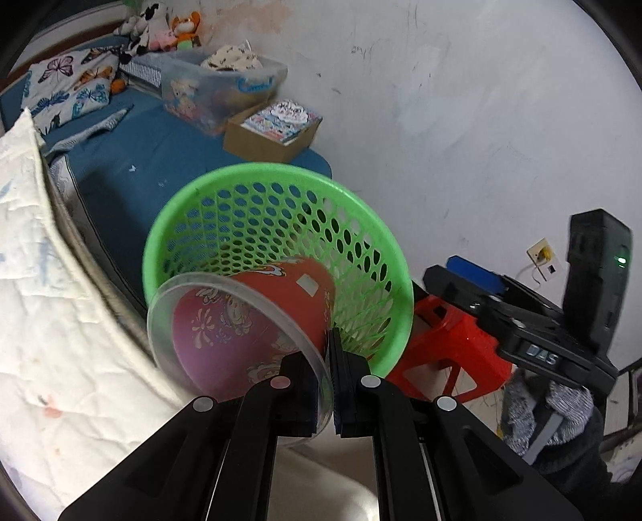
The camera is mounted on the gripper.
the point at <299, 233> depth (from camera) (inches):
14
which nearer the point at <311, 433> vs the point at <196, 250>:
point at <311, 433>
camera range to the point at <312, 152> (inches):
31
